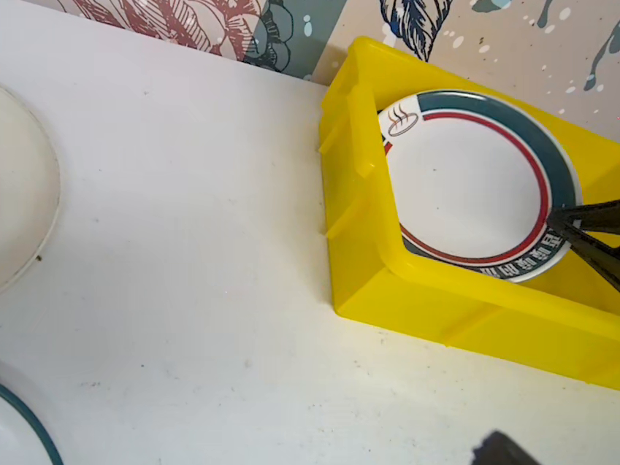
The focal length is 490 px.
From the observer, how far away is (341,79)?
0.479 meters

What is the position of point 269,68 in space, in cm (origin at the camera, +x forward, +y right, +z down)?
(56.2, -4.9, -18.0)

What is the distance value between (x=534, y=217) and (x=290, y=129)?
231 mm

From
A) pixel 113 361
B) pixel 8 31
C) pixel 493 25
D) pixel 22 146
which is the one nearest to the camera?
pixel 113 361

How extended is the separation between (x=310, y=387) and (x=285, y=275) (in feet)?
0.265

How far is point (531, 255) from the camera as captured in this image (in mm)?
442

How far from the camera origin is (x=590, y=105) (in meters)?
0.731

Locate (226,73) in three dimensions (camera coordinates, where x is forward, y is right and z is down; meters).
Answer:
(0.501, -0.089, -0.158)

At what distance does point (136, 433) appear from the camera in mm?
289

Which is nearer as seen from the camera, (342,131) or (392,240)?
(392,240)

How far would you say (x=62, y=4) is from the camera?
443 millimetres

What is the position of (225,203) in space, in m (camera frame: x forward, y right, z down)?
(0.410, -0.073, -0.024)

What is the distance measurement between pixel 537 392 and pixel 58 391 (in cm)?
38.9

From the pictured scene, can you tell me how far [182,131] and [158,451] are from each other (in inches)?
9.71

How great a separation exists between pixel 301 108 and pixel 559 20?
323mm

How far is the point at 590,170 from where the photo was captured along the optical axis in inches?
24.20

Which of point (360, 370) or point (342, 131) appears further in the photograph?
point (342, 131)

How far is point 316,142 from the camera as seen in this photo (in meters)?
0.511

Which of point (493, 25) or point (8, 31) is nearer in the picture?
point (8, 31)

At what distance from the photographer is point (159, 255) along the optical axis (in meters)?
0.353

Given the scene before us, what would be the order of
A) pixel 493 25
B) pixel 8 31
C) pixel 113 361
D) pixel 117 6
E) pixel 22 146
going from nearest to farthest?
pixel 113 361
pixel 22 146
pixel 8 31
pixel 117 6
pixel 493 25

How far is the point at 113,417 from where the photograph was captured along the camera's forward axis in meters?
0.287

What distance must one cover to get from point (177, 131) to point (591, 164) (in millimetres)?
466
